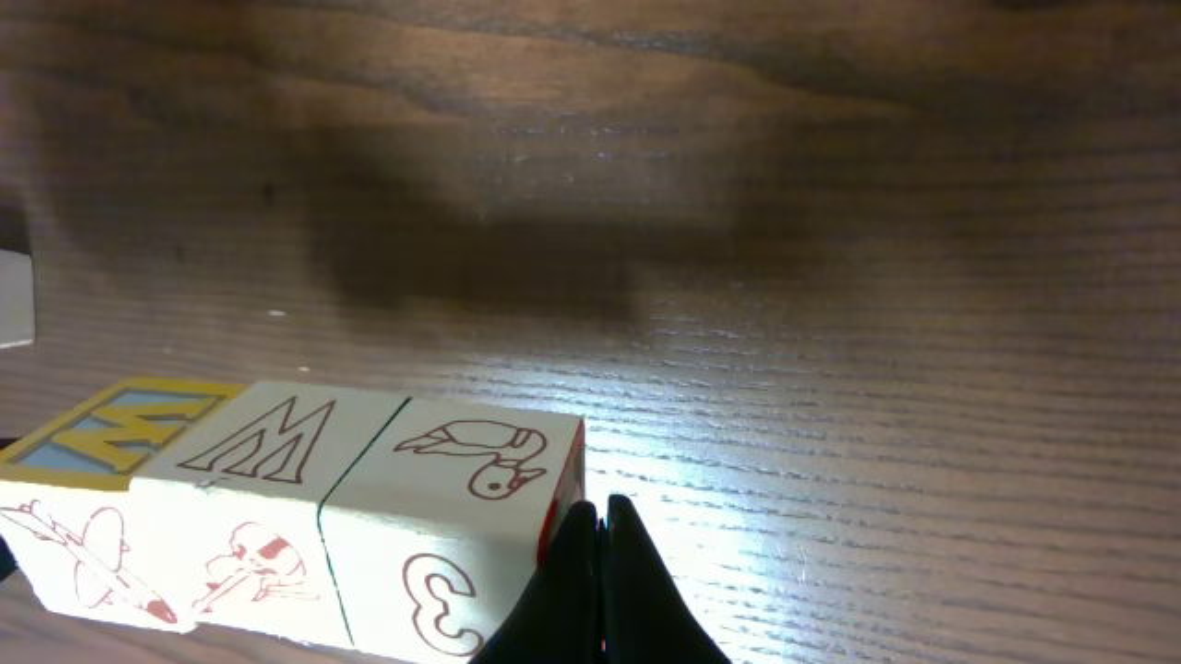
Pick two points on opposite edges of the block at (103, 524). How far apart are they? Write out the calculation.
Actual size ≈ 4.0 cm
Edge pixels: (88, 616), (127, 381)
Size in pixels = sqrt((127 - 88)^2 + (616 - 381)^2) = 238 px
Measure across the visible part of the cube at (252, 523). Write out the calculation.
Actual size ≈ 3.9 cm
Edge pixels: (233, 625), (279, 385)
Size in pixels = sqrt((279 - 233)^2 + (625 - 385)^2) = 244 px
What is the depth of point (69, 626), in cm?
21.4
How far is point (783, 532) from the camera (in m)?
0.144
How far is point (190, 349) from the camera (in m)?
0.182
